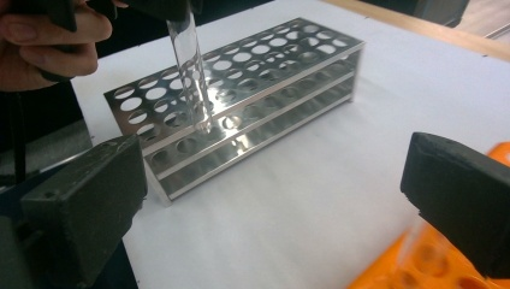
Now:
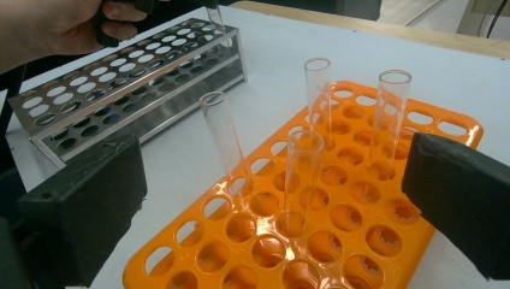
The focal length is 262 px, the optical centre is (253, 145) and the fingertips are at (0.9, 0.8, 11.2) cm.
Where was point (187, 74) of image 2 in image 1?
[296, 89]
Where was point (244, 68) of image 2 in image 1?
[355, 87]
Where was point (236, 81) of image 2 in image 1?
[342, 101]
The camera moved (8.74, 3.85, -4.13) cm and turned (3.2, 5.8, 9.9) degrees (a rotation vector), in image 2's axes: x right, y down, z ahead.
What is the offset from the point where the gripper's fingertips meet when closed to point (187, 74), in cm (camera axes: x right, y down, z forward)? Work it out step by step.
Match in image 1: (296, 89)
Lens distortion: small
Corrected for the turn = (296, 89) rotated by (-3.2, -5.8, -9.9) degrees = (260, 100)
Parallax in x = 260 - 187 = 73 px
Pixels from centre = 260 - 253 = 7 px
Depth = (focal length * move right - pixels from centre * move ahead) / parallax = (262 * 8.74 - 7 * (-4.13)) / 73 = (2289.88 - (-28.91)) / 73 = 2318.79 / 73 = 31.8 cm
Right of the camera: about -8.2 cm
Down from the camera: about -8.7 cm
Offset = (right, down, depth) - fingertips = (-8.2, -8.7, 31.8) - (0.9, 0.8, 11.2) = (-9.1, -9.5, 20.6) cm
Between the fingers? no
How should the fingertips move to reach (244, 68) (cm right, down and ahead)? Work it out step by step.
Match in image 1: (355, 87)
Lens distortion: small
Corrected for the turn = (355, 87) rotated by (-3.2, -5.8, -9.9) degrees = (315, 90)
Parallax in x = 315 - 244 = 71 px
Pixels from centre = 315 - 253 = 62 px
Depth = (focal length * move right - pixels from centre * move ahead) / parallax = (262 * 8.74 - 62 * (-4.13)) / 71 = (2289.88 - (-256.06)) / 71 = 2545.94 / 71 = 35.9 cm
Right of the camera = (x - centre x) * depth / focal length = (244 - 253) * 35.9 / 262 = -1.2 cm
Down from the camera = (y - centre y) * depth / focal length = (68 - 145) * 35.9 / 262 = -10.6 cm
Offset = (right, down, depth) - fingertips = (-1.2, -10.6, 35.9) - (0.9, 0.8, 11.2) = (-2.1, -11.4, 24.7) cm
Between the fingers? no
